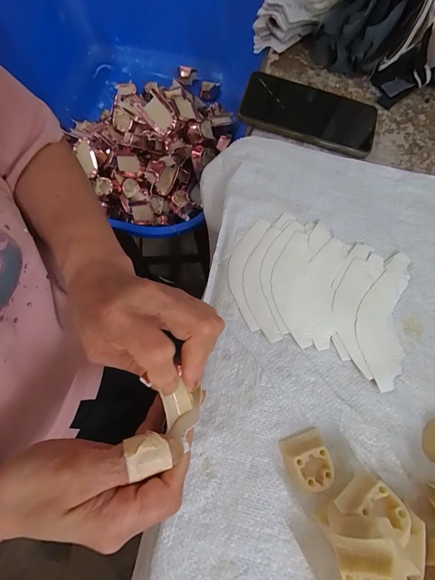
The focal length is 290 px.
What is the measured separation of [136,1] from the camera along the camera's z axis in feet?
2.10

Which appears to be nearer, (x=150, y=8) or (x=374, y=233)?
(x=374, y=233)

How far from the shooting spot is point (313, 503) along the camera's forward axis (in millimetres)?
249

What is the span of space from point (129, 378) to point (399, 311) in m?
0.29

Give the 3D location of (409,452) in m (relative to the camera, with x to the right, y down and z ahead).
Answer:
(0.172, 0.145, 0.263)

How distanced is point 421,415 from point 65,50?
3.060ft

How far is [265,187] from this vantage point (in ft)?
1.08

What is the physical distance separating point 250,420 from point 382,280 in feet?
0.64

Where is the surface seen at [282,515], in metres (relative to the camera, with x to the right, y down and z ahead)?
(0.054, 0.188, 0.245)

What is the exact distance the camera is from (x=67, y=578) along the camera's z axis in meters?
0.81

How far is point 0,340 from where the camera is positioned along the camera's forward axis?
0.711 ft

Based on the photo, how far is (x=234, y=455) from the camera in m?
0.26

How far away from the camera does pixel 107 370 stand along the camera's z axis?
0.31 m

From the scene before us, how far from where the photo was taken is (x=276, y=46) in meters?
0.41

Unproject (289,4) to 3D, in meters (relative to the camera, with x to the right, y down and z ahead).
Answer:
(0.092, -0.362, 0.373)

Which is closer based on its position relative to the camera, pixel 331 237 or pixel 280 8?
pixel 331 237

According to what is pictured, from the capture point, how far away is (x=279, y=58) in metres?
0.39

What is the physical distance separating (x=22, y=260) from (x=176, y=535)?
9.76 inches

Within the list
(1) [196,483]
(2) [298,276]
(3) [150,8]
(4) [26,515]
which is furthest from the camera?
(3) [150,8]

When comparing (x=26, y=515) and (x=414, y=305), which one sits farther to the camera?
(x=414, y=305)

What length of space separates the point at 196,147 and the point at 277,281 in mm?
289

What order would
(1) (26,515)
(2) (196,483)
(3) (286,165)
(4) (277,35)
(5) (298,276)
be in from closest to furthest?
(1) (26,515)
(2) (196,483)
(5) (298,276)
(3) (286,165)
(4) (277,35)

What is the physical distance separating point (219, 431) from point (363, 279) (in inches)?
8.13
